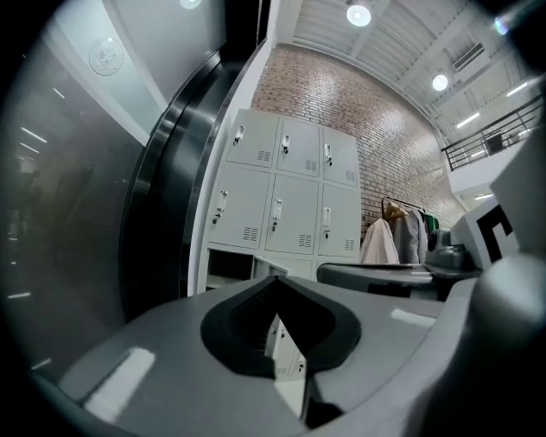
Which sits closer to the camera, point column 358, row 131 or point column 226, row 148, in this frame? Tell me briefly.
Point column 226, row 148, it seems.

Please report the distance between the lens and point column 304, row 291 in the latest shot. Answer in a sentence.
The camera is 7.9 centimetres from point column 304, row 291 in the latest shot.

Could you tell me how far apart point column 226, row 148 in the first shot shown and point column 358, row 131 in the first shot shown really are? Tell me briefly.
Straight line: 176.3 centimetres.

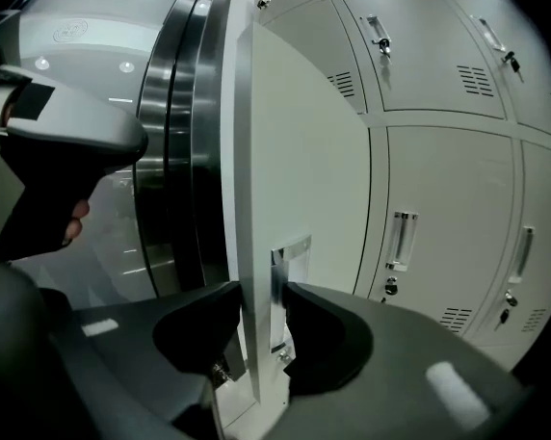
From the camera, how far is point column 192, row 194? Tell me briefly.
Roughly 27.2 centimetres.

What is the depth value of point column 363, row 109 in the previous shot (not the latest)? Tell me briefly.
Roughly 149.1 centimetres from the viewpoint.

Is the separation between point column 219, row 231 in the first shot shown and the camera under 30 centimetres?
no

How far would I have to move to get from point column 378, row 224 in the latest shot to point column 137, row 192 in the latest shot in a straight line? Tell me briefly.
Straight line: 59.1 centimetres.

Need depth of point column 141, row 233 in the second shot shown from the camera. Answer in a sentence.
That's 32.8 centimetres.

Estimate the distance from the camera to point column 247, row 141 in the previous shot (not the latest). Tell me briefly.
69.8 centimetres or so.

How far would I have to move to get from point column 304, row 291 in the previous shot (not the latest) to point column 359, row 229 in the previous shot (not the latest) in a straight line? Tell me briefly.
About 82.6 centimetres apart.

